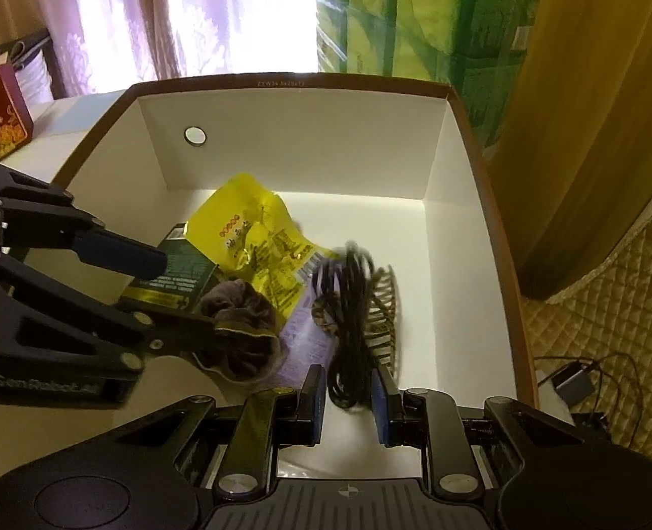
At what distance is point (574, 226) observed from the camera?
0.560m

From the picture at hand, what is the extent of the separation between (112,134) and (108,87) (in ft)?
4.437

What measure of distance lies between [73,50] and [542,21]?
150.9 centimetres

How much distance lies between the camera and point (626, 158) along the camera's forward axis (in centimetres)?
42.7

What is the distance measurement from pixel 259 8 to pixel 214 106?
98.8 centimetres

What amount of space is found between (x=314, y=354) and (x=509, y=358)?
12.2 centimetres

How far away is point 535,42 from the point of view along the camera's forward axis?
0.345 m

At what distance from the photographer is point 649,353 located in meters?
0.383

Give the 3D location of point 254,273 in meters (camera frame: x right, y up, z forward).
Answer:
(-0.045, -0.005, 0.233)

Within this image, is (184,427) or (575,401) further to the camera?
(575,401)

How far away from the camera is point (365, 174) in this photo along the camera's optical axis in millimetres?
292

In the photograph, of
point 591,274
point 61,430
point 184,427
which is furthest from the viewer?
point 591,274

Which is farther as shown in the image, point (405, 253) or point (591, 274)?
point (591, 274)

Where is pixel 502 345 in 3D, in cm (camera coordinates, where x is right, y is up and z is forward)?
(6.6, -3.0, 12.9)

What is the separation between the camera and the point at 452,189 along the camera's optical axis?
0.219m

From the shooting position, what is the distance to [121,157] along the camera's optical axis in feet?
0.753

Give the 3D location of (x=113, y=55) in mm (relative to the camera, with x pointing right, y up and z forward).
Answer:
(-784, 773, 1067)

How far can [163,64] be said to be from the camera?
3.629 ft

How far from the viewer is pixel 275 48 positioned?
1.069 meters

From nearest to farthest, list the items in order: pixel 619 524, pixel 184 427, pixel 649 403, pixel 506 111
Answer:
1. pixel 619 524
2. pixel 184 427
3. pixel 506 111
4. pixel 649 403

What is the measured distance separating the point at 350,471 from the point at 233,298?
0.115 m

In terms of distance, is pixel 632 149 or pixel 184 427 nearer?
pixel 184 427

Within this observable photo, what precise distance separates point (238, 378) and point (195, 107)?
0.190 metres
